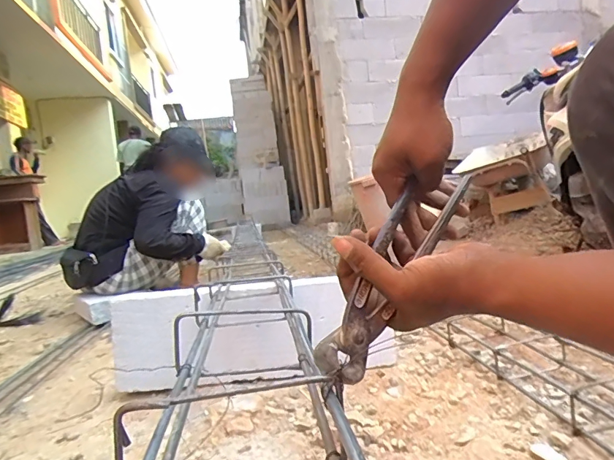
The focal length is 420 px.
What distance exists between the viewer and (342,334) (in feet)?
0.977

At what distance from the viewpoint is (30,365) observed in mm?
1204

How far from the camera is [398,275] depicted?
0.301 meters

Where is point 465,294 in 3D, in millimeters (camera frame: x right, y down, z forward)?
(107, 44, 287)

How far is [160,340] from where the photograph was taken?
36.03 inches

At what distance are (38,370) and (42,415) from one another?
11.86 inches

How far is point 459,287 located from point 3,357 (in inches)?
61.08

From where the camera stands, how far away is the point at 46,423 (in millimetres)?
857

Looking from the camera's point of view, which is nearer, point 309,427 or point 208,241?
point 309,427

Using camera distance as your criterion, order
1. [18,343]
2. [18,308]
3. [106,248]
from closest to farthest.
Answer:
[18,343] → [106,248] → [18,308]

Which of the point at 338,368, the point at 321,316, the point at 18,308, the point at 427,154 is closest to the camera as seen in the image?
the point at 338,368

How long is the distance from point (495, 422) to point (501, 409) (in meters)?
0.048

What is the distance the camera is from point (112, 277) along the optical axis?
5.369 feet

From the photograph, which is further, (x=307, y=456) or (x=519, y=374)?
(x=519, y=374)

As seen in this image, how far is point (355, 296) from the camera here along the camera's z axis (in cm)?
31.1

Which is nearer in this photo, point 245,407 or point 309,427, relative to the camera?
point 309,427

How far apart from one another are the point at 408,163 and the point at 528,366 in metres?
0.702

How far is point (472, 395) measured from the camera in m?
0.802

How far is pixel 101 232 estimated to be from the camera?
177.3 centimetres

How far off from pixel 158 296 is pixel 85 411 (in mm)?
279

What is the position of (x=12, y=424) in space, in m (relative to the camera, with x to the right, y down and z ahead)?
(-0.597, 0.394, 0.860)

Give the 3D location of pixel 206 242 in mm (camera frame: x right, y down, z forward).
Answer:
(-407, 52, 1721)

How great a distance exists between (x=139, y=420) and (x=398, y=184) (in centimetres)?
73.9
